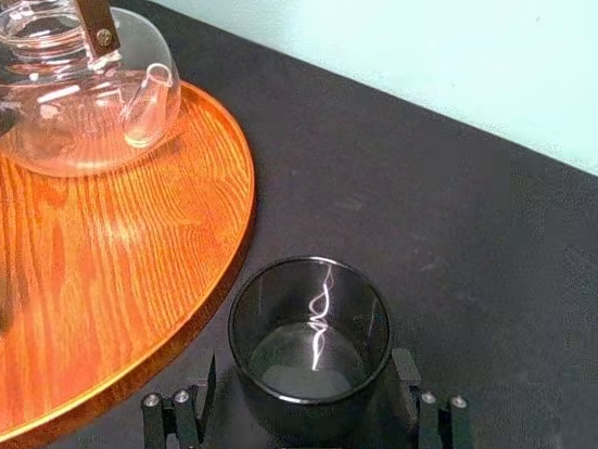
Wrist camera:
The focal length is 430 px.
Looking at this photo, is the spot at (x=372, y=174) or the spot at (x=122, y=400) farther from where the picture was taken? Answer in a sentence. Answer: When the spot at (x=372, y=174) and the spot at (x=122, y=400) are compared by camera distance, the farther is the spot at (x=372, y=174).
Need depth of the spot at (x=351, y=65) from the camera. Roughly is fine. Answer in a sentence. Answer: Measured from the camera, the spot at (x=351, y=65) is 403 millimeters away.
Give me the range from the camera to the spot at (x=101, y=362). Roughly is fine. Answer in a sentence. Answer: Seen from the camera, the spot at (x=101, y=362) lies at a depth of 211 millimeters.
Kindly provide the distance between the spot at (x=101, y=362) and the spot at (x=372, y=174). Roughly is fine. Answer in a sentence. Answer: distance from the spot at (x=101, y=362) to the spot at (x=372, y=174) is roughly 211 millimeters
Which sits further from the lens, the spot at (x=335, y=254) or the spot at (x=185, y=336)? Answer in a sentence. Answer: For the spot at (x=185, y=336) versus the spot at (x=335, y=254), the deeper object is the spot at (x=335, y=254).
